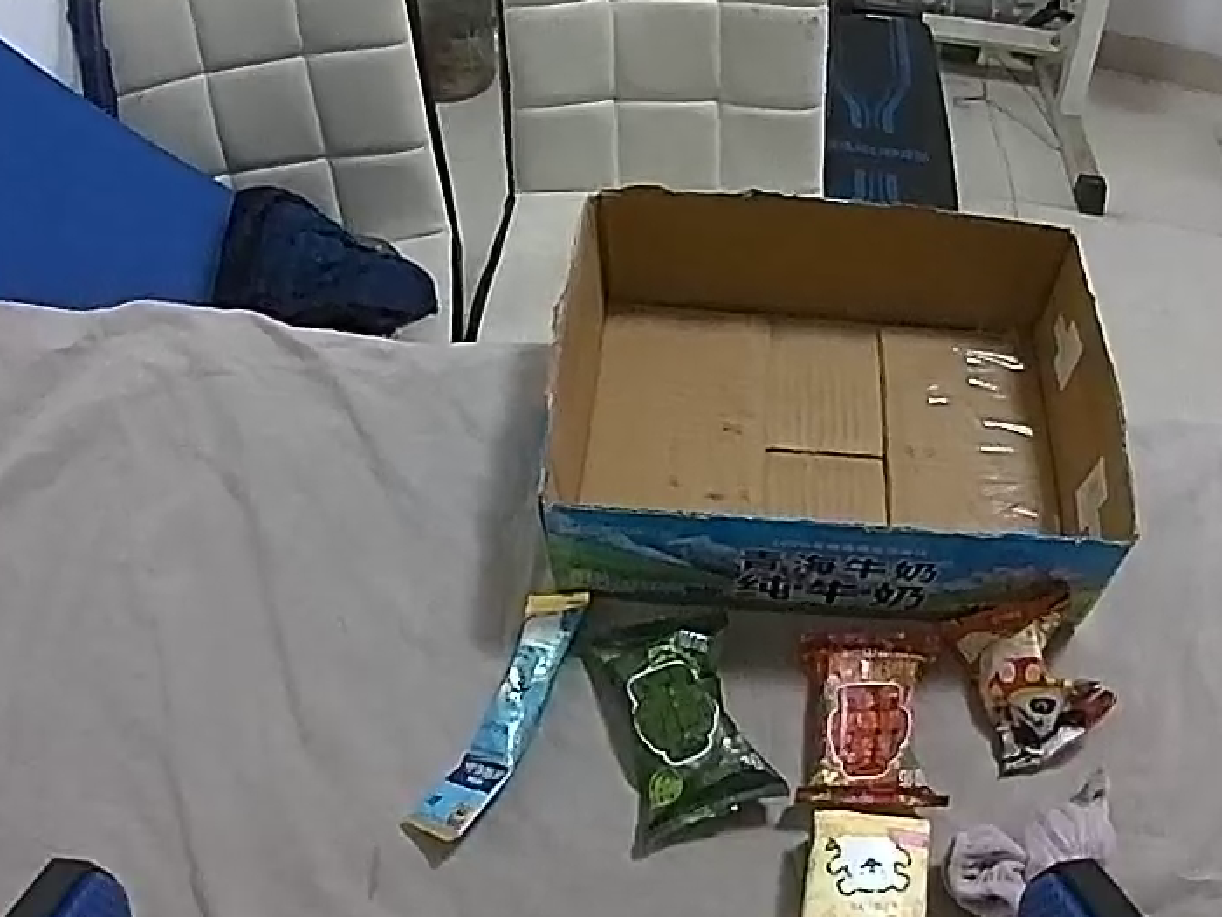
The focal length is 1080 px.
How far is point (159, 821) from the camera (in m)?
0.565
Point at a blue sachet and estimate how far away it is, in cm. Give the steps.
Location: (500, 746)
Edge pixels: (432, 845), (575, 593)
Span in pixels = sqrt((575 - 432)^2 + (845 - 593)^2) = 290 px
Physical span: about 16.5 cm
Depth = focal length * physical span / span in pixels = 1080 * 16.5 / 290 = 61.4 cm
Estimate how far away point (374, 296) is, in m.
1.144
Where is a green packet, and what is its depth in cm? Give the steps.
Location: (674, 737)
Edge pixels: (659, 620), (712, 828)
Span in pixels = sqrt((712 - 659)^2 + (828 - 620)^2) = 215 px
Physical span: about 11.8 cm
Depth = focal length * physical span / span in pixels = 1080 * 11.8 / 215 = 59.3 cm
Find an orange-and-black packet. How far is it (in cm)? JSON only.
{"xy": [1023, 703], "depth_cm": 54.6}
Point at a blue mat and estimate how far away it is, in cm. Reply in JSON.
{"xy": [25, 187], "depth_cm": 87.9}
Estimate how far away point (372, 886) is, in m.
0.542
